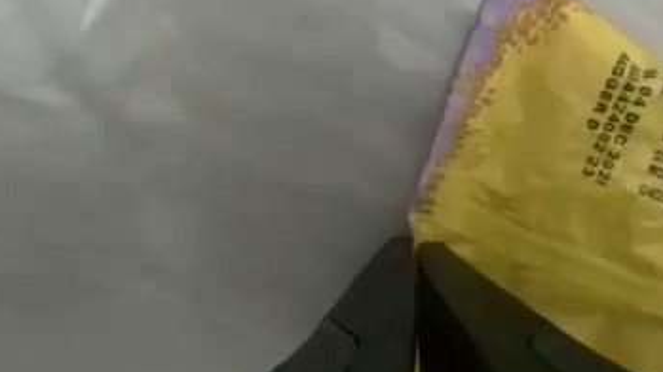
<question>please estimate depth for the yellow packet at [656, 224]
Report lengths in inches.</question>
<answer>roughly 3.9 in</answer>
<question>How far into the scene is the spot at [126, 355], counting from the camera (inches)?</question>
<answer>roughly 4.2 in</answer>
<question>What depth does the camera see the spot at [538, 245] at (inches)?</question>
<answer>roughly 4.0 in</answer>
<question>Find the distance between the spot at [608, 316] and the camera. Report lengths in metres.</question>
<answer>roughly 0.104 m</answer>
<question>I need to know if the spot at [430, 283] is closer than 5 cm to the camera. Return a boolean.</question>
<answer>false</answer>
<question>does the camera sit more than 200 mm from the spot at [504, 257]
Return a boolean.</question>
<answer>false</answer>
